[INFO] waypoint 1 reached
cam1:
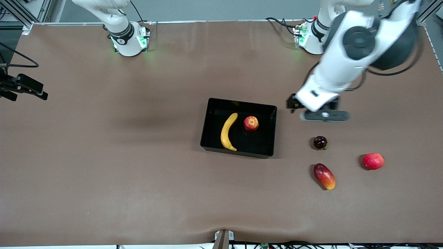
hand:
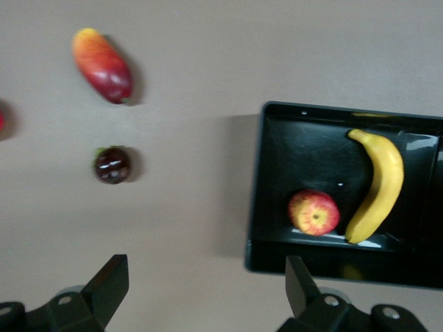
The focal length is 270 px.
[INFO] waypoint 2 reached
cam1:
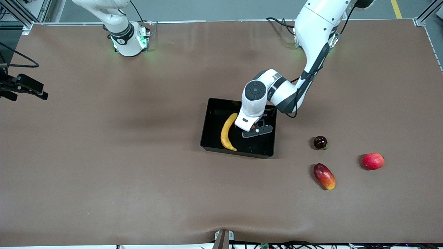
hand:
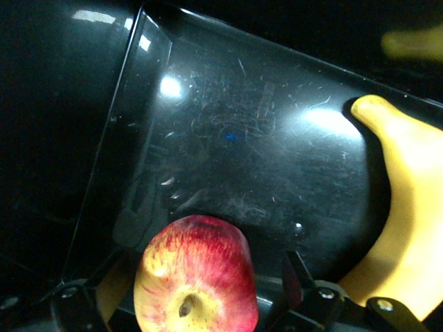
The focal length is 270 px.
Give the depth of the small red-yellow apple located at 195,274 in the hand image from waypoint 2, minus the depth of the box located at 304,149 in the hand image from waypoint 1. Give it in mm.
-328 millimeters.

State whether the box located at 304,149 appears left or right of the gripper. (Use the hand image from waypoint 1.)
Right.

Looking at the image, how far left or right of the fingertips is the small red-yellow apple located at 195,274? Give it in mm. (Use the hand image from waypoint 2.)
3 millimeters to the left.

